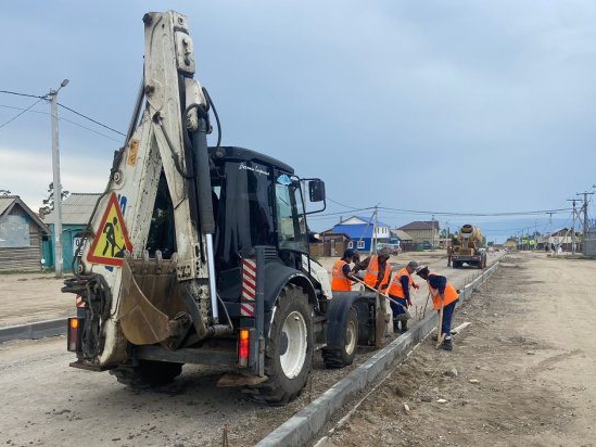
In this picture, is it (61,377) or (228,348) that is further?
(61,377)

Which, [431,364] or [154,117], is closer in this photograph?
[154,117]

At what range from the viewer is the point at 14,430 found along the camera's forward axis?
4887 millimetres

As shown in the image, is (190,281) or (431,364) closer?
(190,281)

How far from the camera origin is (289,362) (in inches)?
221

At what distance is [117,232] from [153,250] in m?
0.48

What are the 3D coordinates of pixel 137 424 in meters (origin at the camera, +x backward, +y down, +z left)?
(-5.04, 1.87, 1.49)

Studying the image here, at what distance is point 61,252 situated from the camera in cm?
2180

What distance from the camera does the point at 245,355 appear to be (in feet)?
15.6

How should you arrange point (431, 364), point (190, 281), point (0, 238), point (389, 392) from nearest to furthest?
1. point (190, 281)
2. point (389, 392)
3. point (431, 364)
4. point (0, 238)

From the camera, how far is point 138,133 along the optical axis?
5.16 meters

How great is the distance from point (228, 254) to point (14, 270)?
25700mm

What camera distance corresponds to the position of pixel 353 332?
24.4ft

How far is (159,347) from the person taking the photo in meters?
5.23

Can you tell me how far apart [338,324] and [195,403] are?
82.2 inches

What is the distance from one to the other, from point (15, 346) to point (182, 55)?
660cm

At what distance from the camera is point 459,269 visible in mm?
33531

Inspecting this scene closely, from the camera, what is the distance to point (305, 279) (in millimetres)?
5809

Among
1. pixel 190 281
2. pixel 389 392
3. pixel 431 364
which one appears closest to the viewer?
pixel 190 281

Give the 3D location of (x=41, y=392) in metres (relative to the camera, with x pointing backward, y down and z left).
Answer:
(-6.12, 1.91, 2.89)

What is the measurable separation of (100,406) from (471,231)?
101ft

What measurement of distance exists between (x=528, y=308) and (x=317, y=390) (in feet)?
33.6

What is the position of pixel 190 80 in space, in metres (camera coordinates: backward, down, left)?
(-5.12, -1.35, 1.01)
